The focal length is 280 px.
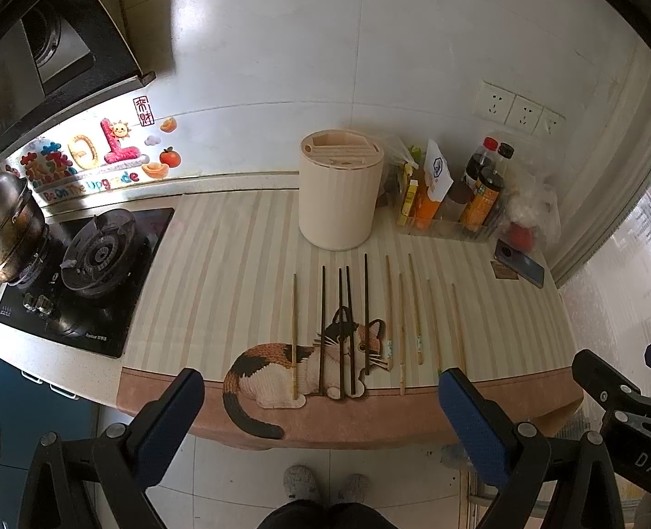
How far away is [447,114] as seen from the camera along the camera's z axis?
478 millimetres

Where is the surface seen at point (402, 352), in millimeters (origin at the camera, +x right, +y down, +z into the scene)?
(126, 141, 428)

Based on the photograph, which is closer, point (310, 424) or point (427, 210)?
point (310, 424)

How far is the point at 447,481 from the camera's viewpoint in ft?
2.75

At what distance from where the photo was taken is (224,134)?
0.53m

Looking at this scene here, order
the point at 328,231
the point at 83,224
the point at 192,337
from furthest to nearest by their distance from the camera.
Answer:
the point at 83,224 > the point at 328,231 > the point at 192,337

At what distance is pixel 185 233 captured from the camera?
0.56 meters

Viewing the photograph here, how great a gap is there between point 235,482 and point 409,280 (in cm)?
101.3

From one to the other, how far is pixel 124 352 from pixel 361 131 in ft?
2.07

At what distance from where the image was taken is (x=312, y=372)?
1.337 ft

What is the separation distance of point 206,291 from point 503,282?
60.7cm

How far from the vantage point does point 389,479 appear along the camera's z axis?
0.85m

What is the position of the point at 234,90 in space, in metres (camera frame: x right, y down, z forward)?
(-0.173, -0.339, 0.449)

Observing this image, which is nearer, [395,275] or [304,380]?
[304,380]

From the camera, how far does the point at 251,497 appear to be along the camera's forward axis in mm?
783

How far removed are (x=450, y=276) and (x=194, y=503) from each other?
4.062ft

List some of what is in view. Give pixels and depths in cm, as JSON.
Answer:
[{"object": "striped cat-print mat", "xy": [226, 269], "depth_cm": 51.4}, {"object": "ribbed cream cylindrical holder", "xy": [340, 188], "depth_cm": 42.0}]

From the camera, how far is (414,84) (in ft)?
1.42
